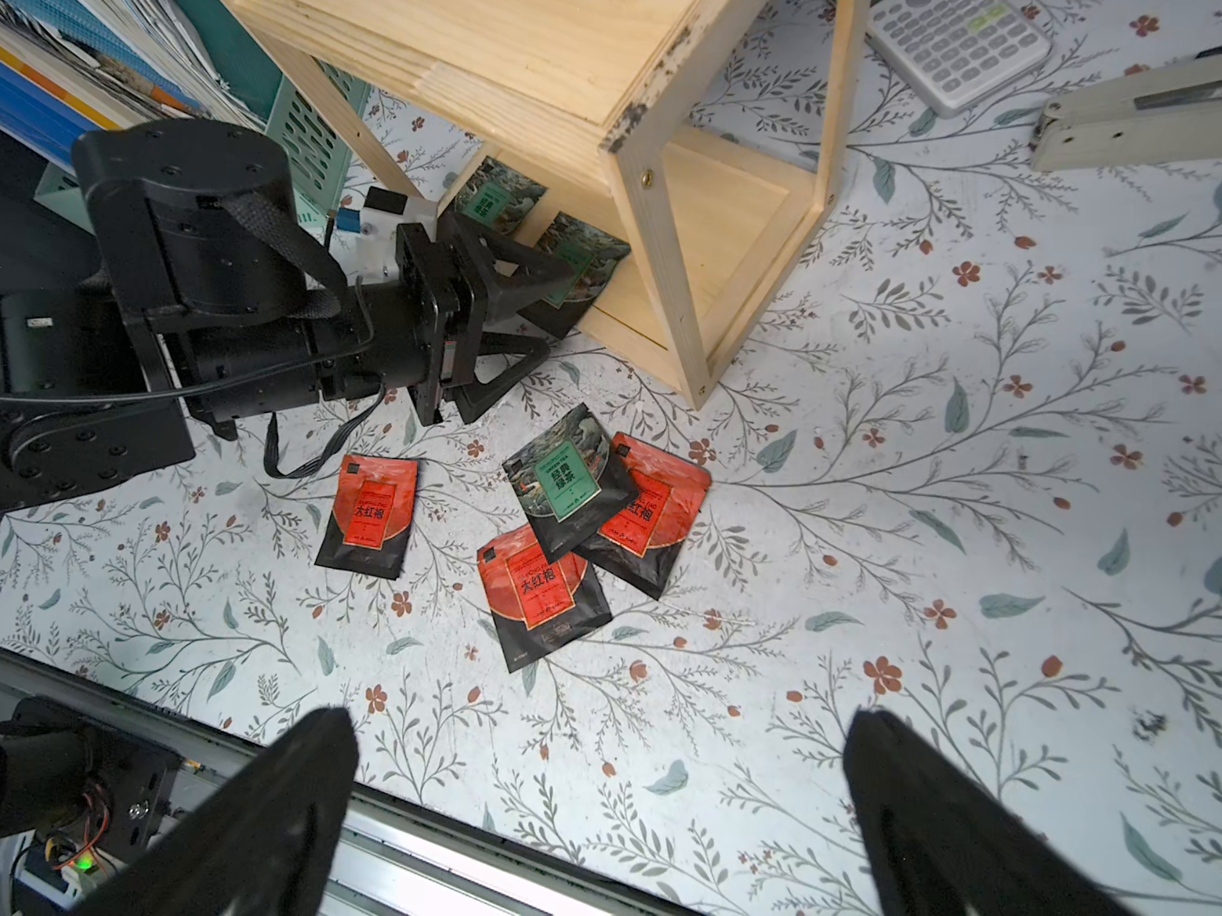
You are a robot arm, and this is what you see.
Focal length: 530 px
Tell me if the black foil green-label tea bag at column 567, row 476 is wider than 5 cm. yes
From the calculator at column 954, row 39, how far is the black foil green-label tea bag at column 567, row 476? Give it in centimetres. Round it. 42
